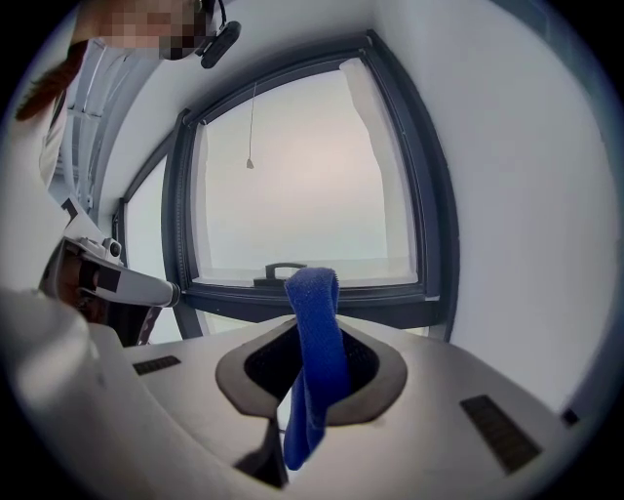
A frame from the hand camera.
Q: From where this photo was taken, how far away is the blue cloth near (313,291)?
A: 7.9 cm
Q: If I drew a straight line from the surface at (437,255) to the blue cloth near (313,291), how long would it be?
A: 30.0 cm
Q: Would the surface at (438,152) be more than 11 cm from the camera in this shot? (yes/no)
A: Yes
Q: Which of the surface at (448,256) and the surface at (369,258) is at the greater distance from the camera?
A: The surface at (369,258)
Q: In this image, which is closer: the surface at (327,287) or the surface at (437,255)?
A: The surface at (327,287)
